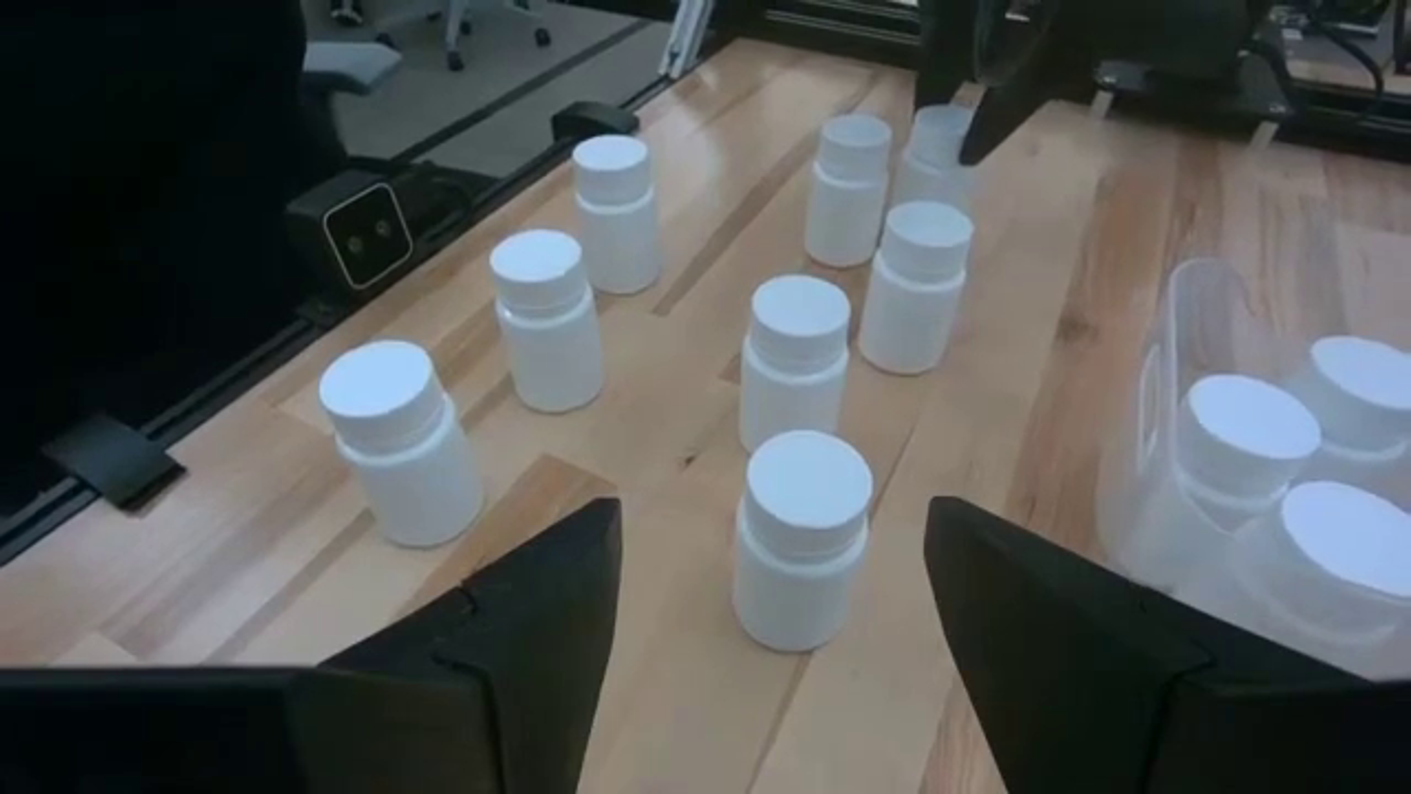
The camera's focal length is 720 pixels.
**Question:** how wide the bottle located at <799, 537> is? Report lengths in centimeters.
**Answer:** It's about 3.7 centimeters across.

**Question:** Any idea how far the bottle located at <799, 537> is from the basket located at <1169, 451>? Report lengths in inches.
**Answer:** They're about 4.7 inches apart.

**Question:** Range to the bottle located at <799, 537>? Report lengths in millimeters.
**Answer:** Close to 196 millimeters.

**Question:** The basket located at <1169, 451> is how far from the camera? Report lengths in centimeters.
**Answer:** The camera is 21.8 centimeters from the basket located at <1169, 451>.

